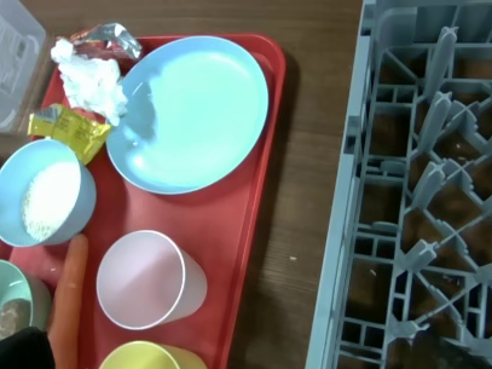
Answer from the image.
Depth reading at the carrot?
39.0 centimetres
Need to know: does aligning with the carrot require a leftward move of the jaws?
Yes
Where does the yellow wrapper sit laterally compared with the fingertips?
18.2 centimetres to the left
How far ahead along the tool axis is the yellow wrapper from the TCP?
34.0 centimetres
